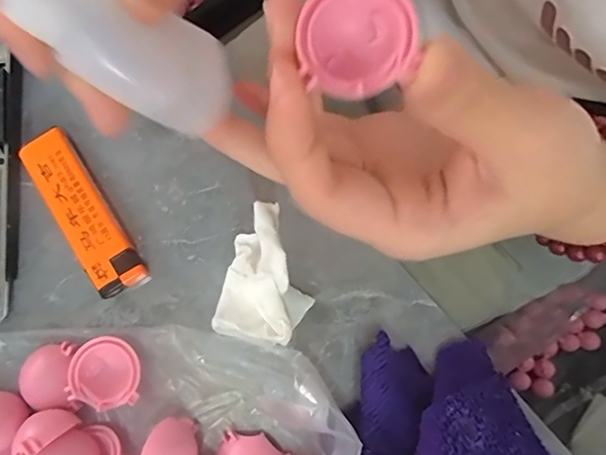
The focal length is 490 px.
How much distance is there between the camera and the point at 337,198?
14.7cm

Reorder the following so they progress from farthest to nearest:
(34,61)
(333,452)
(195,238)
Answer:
(195,238) > (333,452) > (34,61)

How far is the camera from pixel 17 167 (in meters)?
0.211

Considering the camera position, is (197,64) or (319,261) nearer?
(197,64)

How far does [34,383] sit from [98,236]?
69 mm

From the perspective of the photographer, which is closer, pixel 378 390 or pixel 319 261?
pixel 378 390

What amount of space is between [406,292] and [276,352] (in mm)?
63

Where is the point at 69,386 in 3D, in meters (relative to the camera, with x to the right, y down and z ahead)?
(-0.096, 0.066, 0.184)

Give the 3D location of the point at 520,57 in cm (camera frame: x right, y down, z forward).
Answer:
(12.2, -9.8, 31.9)

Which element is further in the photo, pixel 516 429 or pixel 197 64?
pixel 516 429

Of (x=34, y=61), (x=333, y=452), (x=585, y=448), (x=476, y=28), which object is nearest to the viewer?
(x=34, y=61)

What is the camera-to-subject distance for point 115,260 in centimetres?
19.9

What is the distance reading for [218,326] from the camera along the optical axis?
205mm

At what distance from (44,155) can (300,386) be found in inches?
5.90

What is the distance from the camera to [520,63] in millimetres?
322

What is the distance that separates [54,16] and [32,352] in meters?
0.146

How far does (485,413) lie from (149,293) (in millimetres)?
143

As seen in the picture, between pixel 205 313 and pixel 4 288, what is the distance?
0.093 m

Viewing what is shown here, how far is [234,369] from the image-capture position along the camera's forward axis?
0.196 meters

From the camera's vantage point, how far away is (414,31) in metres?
0.131

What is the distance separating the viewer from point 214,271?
8.45 inches

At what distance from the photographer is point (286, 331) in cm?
20.3

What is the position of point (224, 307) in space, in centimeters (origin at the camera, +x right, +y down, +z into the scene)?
(-3.4, 3.5, 20.6)
